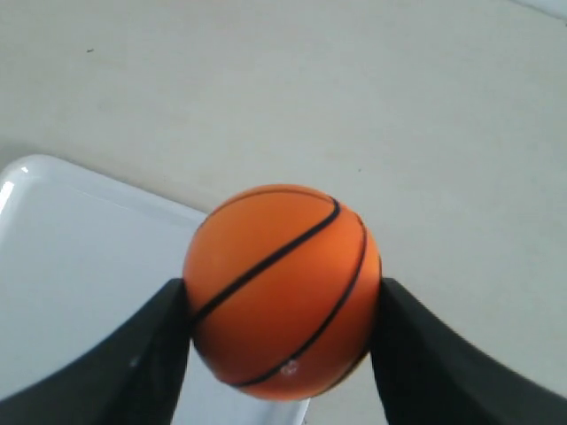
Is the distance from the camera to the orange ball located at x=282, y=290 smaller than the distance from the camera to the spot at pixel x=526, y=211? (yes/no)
Yes
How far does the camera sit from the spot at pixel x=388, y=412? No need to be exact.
Roughly 103 mm from the viewpoint.
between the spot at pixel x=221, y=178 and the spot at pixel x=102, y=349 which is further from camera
The more distant is the spot at pixel x=221, y=178.
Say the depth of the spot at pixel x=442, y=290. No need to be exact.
I'd say 319 mm.
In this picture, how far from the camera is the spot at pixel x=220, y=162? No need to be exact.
Estimated at 332 mm.
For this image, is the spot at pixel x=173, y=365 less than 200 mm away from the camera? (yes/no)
Yes
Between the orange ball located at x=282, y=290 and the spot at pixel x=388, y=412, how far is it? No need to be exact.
The distance is about 38 mm.
